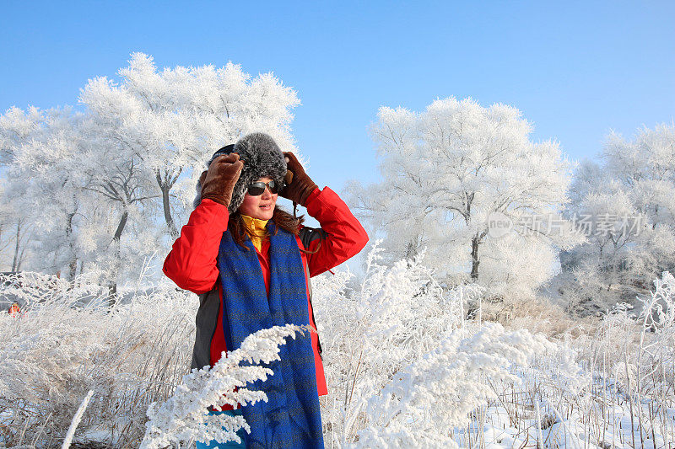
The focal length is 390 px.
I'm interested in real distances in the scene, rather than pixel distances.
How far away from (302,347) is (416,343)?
190 centimetres

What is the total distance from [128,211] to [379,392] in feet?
61.9

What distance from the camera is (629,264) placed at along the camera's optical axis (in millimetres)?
19938

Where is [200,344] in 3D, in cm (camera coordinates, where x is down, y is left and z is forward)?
(48, 55, 157)

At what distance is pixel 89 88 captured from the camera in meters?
18.4

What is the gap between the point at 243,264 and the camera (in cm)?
161

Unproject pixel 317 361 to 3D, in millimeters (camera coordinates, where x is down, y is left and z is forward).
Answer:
(592, 85, 1691)

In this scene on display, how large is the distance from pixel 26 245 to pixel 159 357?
89.8ft

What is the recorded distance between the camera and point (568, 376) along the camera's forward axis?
5.58ft

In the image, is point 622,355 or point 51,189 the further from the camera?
point 51,189

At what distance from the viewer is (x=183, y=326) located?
3242mm

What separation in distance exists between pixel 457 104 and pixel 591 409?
18.5 m

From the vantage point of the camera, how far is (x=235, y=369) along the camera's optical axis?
1009mm

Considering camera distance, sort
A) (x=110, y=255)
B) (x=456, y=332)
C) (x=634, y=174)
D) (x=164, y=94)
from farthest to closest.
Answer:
(x=634, y=174), (x=164, y=94), (x=110, y=255), (x=456, y=332)

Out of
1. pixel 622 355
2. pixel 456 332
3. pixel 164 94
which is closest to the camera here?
pixel 456 332

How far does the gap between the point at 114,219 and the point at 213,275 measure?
20342 millimetres

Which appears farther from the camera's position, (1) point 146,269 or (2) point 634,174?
(2) point 634,174

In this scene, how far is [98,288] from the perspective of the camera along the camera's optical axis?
139 inches

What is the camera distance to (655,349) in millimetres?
3713

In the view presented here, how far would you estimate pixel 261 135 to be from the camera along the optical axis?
6.08ft

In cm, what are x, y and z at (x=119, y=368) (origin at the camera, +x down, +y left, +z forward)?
(89, 134, 242)

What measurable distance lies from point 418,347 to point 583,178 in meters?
32.0

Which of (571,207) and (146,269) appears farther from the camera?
(571,207)
